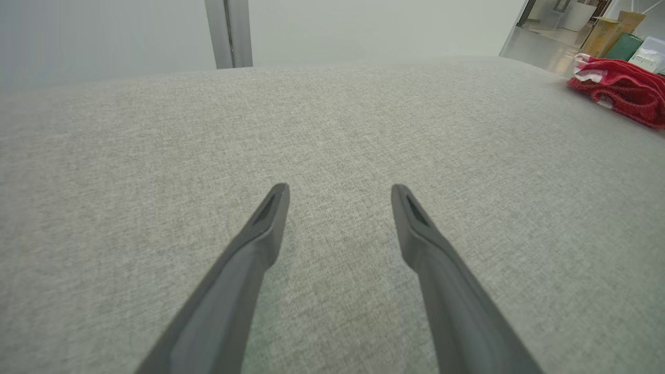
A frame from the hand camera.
how far away is pixel [599, 218] from the camera in this shot
(Unit: meters) Tell me briefly.
Answer:
From where the picture was taken, pixel [599, 218] is about 0.150 metres away.
how far away is pixel [152, 51] from the camera in this shot
(Unit: meters) Tell me briefly.
Answer:
From where the picture was taken, pixel [152, 51] is about 0.447 metres away.
how far away is pixel [304, 156] from the camera in this shot
(Unit: meters) Tell me briefly.
Answer:
From where the picture was taken, pixel [304, 156] is about 0.153 metres away.
